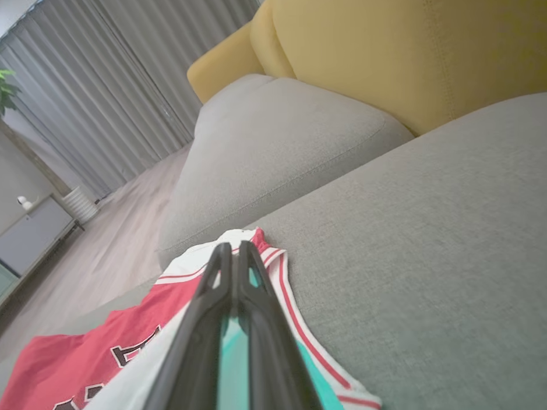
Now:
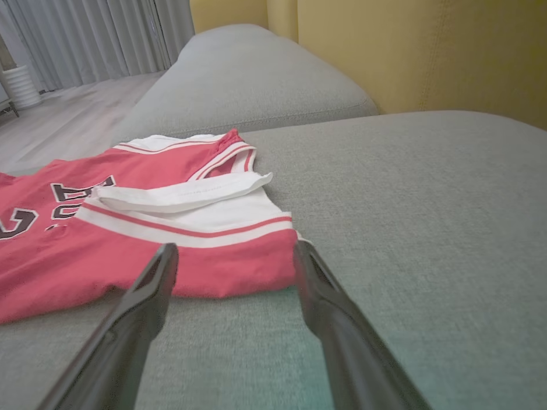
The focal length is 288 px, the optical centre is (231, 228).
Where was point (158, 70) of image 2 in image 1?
[182, 145]
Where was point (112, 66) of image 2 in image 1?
[144, 158]
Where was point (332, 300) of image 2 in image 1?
on the gripper
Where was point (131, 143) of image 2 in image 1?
[170, 270]
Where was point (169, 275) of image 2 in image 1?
on the gripper
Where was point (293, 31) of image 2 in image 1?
[286, 67]
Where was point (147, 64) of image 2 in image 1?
[171, 144]
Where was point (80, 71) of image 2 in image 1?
[121, 173]
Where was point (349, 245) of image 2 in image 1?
[429, 383]
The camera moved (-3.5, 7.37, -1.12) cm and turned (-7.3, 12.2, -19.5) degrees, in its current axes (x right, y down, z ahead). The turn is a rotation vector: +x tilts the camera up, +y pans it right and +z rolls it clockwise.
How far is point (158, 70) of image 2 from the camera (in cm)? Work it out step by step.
In image 1: (182, 145)
Lens distortion: small
Without the rotation = (182, 145) rotated by (7.3, -12.2, 19.5) degrees = (154, 74)
Shift in x = 154 - 158 = -4 px, too small to triangulate
Estimated depth ≈ 325.2 cm
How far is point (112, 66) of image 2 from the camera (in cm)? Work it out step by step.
In image 1: (144, 158)
Lens distortion: small
Without the rotation = (144, 158) rotated by (7.3, -12.2, 19.5) degrees = (107, 70)
Shift in x = 107 - 112 = -5 px, too small to triangulate
Estimated depth ≈ 324.6 cm
